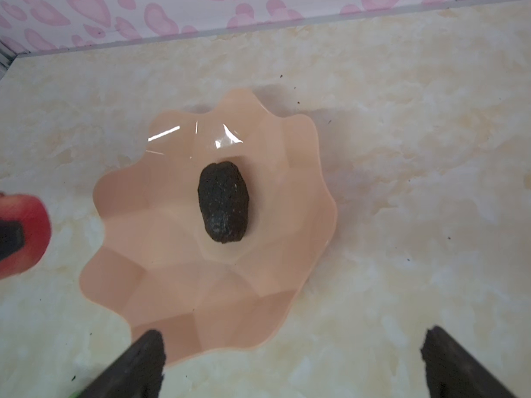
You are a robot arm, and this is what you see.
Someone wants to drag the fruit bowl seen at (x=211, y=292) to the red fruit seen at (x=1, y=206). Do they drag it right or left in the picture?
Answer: Left
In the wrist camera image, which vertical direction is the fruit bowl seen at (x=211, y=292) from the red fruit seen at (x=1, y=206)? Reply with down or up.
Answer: Down
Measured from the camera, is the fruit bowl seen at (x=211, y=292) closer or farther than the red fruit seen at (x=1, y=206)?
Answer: Farther
